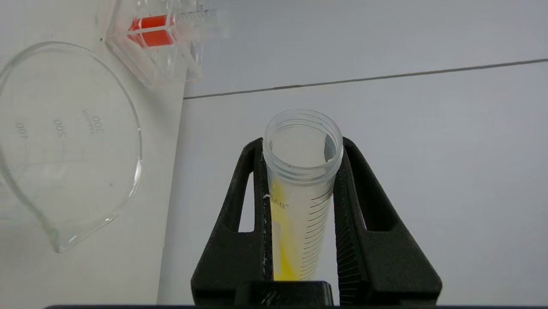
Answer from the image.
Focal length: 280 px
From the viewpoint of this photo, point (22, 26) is 20 cm away.
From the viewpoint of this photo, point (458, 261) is 33 cm away.
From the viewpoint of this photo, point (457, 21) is 45 cm away.
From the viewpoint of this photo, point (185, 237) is 39 cm away.
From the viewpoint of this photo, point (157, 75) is 34 cm away.
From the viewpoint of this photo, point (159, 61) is 32 cm away.
